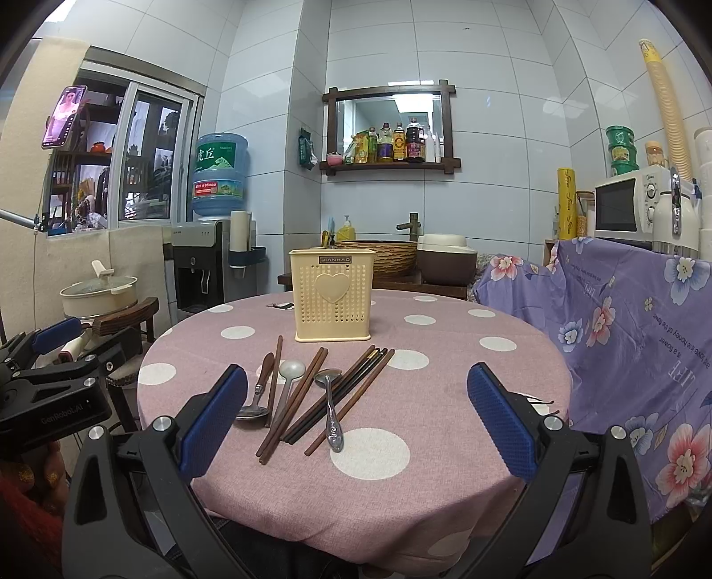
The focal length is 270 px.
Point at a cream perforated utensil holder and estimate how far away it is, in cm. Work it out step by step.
Position in the image: (333, 295)
Opposite edges: (293, 295), (370, 295)
Span in the image = 370 - 293 = 77 px
Physical span ≈ 12.8 cm
Distance = focal length · physical span / span in the image = 270 · 12.8 / 77 = 44.9 cm
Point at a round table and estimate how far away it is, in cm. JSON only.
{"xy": [445, 503], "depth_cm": 14.8}
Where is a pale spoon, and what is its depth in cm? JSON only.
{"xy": [287, 378], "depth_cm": 32.9}
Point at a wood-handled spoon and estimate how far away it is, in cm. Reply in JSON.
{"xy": [257, 394], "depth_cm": 29.3}
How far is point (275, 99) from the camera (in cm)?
108.4
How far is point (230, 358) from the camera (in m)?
0.382
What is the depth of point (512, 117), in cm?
112.4
